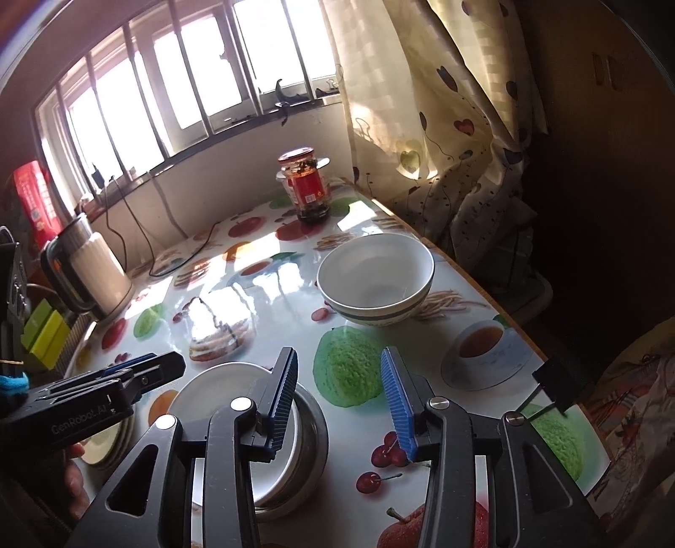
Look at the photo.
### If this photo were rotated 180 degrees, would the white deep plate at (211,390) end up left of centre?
no

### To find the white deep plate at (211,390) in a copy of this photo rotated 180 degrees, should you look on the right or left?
right

